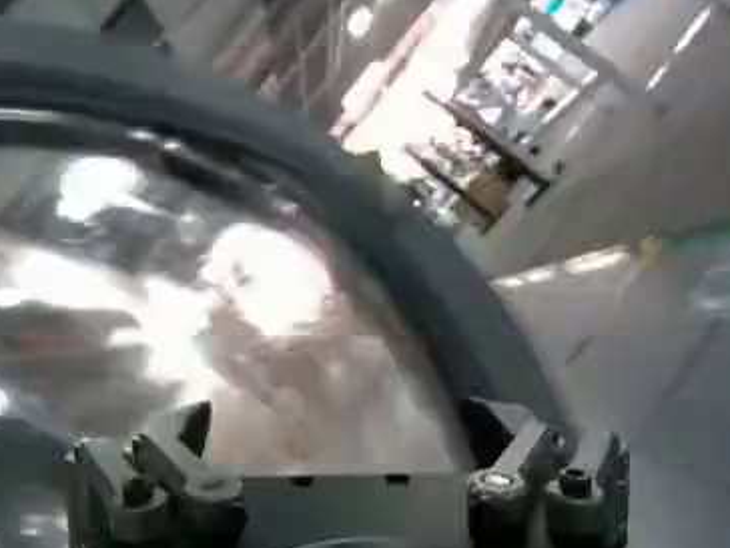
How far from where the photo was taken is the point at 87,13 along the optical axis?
17.019 feet

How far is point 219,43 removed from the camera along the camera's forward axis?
6.862m

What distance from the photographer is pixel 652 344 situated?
137.1 cm

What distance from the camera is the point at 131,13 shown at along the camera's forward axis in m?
5.715

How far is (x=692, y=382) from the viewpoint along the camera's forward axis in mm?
1119

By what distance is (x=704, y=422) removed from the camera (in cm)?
100.3

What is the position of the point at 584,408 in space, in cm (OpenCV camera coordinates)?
(45.8, 28.3, 144.2)

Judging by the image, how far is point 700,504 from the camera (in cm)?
86.8

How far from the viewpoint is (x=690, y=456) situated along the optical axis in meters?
0.968

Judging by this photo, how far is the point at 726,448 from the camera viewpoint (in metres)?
0.912
